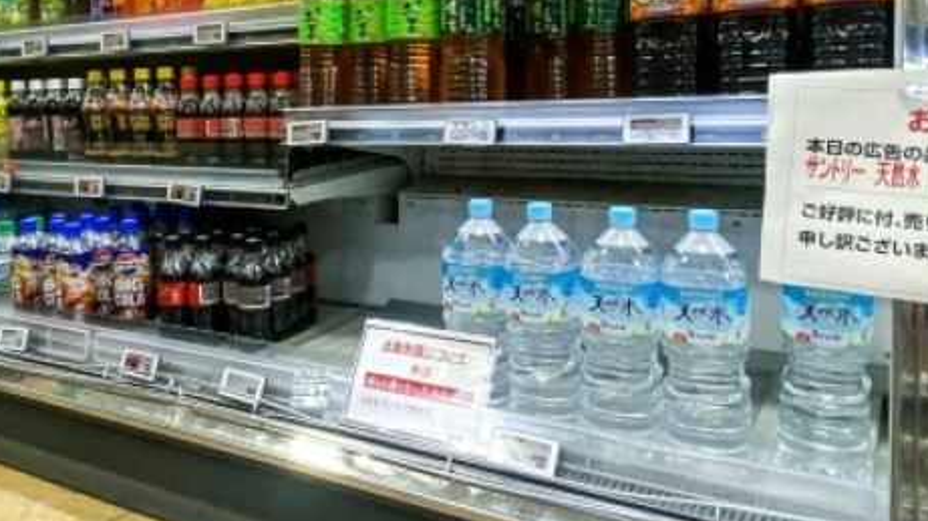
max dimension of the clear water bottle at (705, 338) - 33 cm
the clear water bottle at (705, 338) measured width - 11 cm
